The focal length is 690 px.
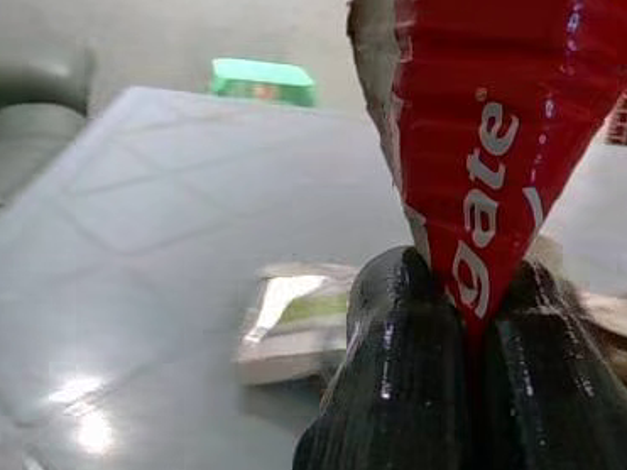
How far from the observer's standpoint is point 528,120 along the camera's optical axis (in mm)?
70

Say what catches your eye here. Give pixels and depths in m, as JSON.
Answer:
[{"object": "red toothpaste wrapper", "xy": [511, 56], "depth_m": 0.070}]

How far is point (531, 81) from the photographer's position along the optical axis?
6.9cm

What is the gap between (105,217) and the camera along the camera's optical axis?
52.9cm

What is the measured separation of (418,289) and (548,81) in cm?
2.7

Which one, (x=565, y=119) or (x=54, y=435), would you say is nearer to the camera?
(x=565, y=119)

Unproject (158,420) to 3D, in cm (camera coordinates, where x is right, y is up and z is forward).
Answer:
(-7.0, -8.5, 32.8)

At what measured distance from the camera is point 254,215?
56.2 cm

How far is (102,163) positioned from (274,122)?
287 millimetres

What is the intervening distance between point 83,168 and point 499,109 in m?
0.592

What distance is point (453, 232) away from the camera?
2.98 inches

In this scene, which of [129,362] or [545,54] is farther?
[129,362]

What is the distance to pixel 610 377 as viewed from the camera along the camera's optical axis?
64 mm

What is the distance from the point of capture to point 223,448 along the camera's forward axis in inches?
12.31

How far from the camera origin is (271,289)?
392 mm

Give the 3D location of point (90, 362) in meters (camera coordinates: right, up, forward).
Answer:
(-0.111, -0.065, 0.365)

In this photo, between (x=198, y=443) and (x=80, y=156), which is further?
(x=80, y=156)

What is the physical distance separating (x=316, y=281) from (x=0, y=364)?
164mm
